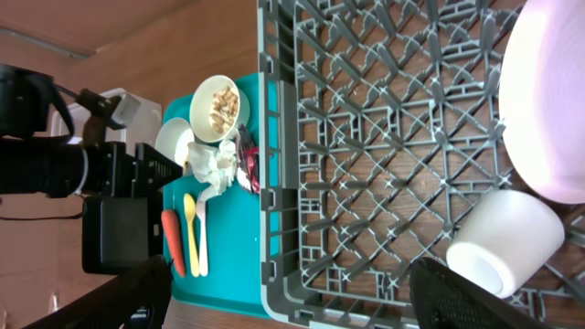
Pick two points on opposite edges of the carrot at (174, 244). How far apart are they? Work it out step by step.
Physical span ≈ 13.3 cm
Edges: (168, 209), (180, 275)
Span in the image = sqrt((180 - 168)^2 + (275 - 209)^2) = 67 px
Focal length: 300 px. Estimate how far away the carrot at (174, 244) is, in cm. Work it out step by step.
Depth = focal length * physical span / span in the image = 300 * 13.3 / 67 = 59.6 cm
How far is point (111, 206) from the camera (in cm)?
75.2
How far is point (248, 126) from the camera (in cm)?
53.7
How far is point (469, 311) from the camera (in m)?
0.065
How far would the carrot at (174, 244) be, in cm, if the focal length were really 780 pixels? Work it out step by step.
Depth = focal length * physical span / span in the image = 780 * 13.3 / 67 = 154.8 cm
